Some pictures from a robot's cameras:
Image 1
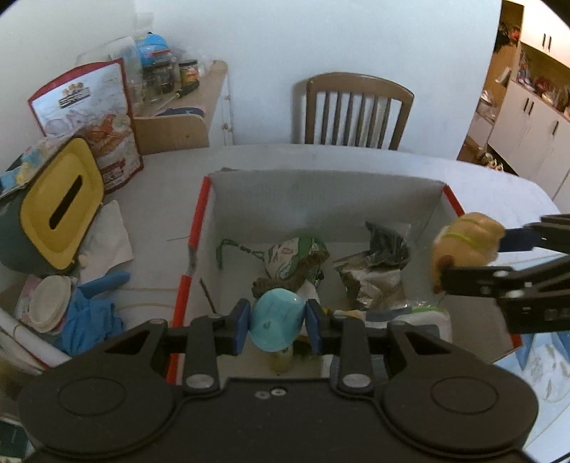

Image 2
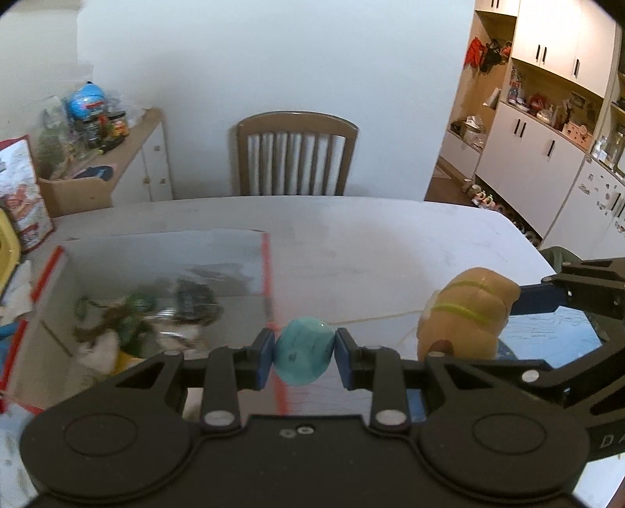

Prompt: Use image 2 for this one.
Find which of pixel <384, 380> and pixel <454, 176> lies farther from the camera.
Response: pixel <454, 176>

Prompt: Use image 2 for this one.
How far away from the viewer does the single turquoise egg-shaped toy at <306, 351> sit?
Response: ~14.0 cm

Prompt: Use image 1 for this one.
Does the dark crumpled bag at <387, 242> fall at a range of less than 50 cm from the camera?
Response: yes

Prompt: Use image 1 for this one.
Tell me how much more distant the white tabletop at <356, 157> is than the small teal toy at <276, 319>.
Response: ~34.8 cm

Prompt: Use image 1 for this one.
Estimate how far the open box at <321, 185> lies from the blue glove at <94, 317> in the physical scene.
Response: ~28.6 cm

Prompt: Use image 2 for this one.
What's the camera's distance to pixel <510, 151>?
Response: ~188.4 cm

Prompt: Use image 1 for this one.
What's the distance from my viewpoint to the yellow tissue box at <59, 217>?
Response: ~25.8 cm

